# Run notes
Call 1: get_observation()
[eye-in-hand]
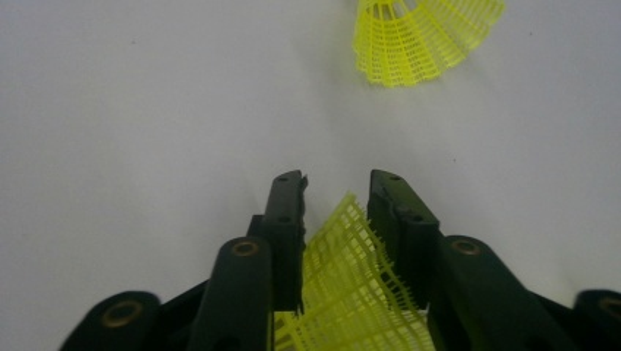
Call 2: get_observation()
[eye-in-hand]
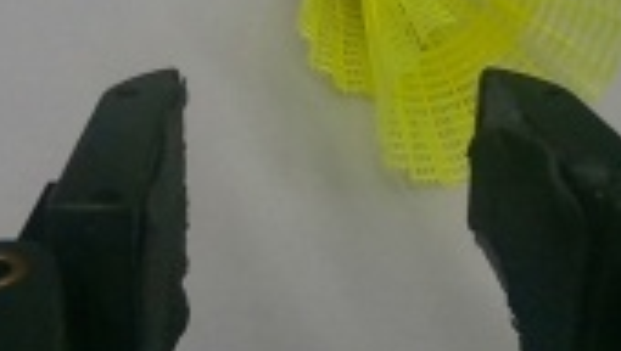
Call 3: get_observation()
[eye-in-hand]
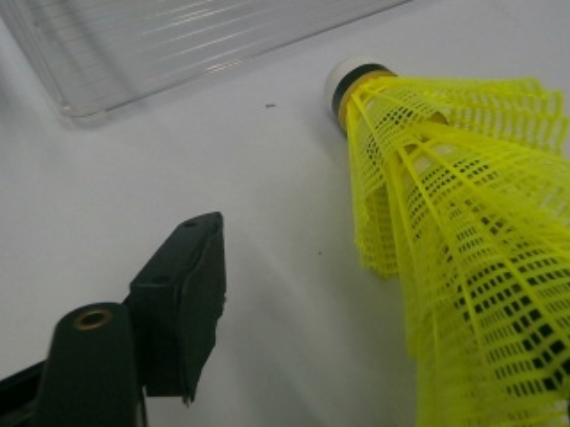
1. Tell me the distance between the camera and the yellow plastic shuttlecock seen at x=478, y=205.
8.0 centimetres from the camera.
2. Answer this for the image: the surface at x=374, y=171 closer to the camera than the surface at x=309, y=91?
yes
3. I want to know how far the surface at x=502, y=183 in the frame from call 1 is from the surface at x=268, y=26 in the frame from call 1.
About 13.8 centimetres apart.
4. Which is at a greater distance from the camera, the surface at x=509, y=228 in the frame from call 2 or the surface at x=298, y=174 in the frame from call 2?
I think the surface at x=298, y=174 in the frame from call 2.
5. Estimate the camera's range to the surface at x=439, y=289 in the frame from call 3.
Somewhere near 7.9 centimetres.
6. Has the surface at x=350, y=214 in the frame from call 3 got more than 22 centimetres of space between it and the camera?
no
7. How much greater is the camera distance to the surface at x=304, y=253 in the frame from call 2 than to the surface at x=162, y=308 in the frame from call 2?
Depth difference is 9.6 centimetres.
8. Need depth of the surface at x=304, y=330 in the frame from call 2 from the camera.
Somewhere near 17.0 centimetres.
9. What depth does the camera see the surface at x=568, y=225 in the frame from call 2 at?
It's about 7.9 centimetres away.
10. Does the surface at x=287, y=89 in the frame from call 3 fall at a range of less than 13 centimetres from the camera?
no
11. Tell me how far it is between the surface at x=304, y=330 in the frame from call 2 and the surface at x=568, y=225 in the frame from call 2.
My estimate is 9.8 centimetres.
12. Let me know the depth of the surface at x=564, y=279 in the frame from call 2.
Somewhere near 8.1 centimetres.
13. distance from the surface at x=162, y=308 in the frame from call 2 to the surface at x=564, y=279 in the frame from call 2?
The distance is about 4.0 centimetres.
